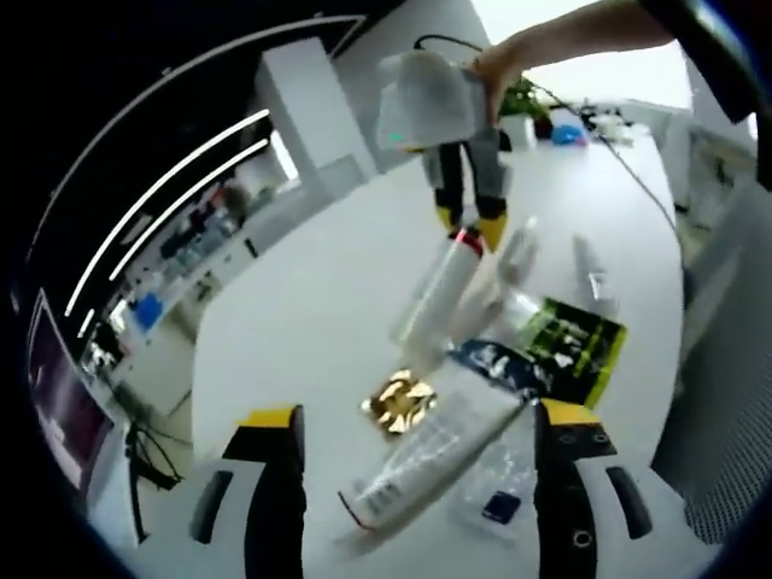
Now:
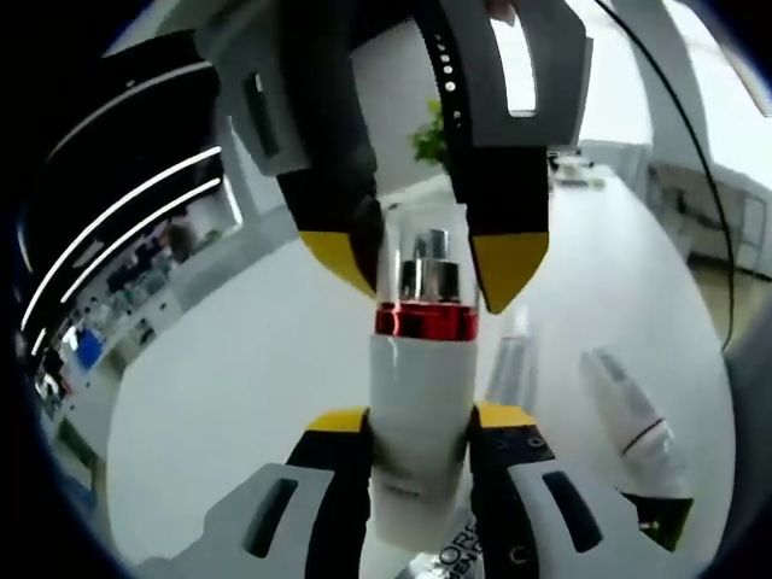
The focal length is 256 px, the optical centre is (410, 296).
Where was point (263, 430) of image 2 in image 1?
[364, 294]
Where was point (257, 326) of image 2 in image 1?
[346, 244]
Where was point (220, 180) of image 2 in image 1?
[267, 140]
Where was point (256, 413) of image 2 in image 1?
[357, 287]
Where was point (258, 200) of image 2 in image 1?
[314, 155]
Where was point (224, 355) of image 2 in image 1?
[320, 265]
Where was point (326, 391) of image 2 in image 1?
[408, 267]
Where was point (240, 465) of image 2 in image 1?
[346, 316]
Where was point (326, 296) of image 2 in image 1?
[400, 220]
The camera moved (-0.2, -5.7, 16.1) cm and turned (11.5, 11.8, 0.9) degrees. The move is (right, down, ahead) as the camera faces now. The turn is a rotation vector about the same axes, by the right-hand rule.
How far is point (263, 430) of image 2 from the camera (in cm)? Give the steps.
Match in image 1: (364, 294)
Lens distortion: too large to triangulate
Depth ≈ 19.4 cm
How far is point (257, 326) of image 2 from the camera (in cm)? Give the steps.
Match in image 1: (346, 244)
Lens distortion: too large to triangulate
Depth ≈ 38.3 cm
